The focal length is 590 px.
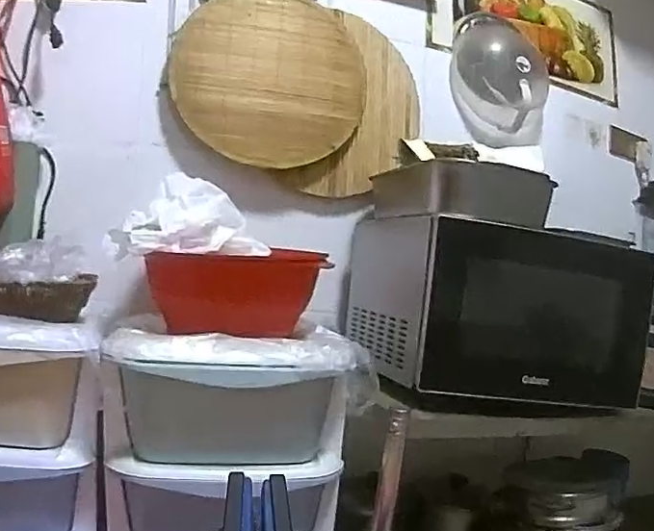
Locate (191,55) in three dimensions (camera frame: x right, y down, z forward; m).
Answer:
(-0.246, -0.406, 1.057)

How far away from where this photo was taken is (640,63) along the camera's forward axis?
1452mm

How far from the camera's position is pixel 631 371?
33.89 inches

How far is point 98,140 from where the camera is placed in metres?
1.036

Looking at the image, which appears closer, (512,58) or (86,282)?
(86,282)

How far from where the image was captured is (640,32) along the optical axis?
1.454 metres

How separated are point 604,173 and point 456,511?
91.8 cm

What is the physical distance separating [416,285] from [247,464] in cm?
35.9

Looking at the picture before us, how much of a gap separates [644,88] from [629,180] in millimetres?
290

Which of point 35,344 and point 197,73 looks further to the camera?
point 197,73

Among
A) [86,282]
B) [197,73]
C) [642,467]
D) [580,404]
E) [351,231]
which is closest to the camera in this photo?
[86,282]

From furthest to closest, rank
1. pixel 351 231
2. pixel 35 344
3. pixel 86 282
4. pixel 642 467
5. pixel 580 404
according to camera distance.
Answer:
pixel 642 467 → pixel 351 231 → pixel 580 404 → pixel 86 282 → pixel 35 344

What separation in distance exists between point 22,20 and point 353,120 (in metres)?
0.680

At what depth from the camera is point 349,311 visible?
1133 mm

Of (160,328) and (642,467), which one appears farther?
(642,467)

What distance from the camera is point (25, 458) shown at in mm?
702

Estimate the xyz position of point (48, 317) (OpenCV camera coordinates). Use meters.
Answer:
(-0.387, 0.067, 0.760)

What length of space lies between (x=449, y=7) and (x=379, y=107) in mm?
345

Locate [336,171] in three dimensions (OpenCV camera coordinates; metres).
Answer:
(0.021, -0.184, 1.151)

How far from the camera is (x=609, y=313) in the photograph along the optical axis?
2.825 ft

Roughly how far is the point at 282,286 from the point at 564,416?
49.7 centimetres

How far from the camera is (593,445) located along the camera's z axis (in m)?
1.411

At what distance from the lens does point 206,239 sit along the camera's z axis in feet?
3.031
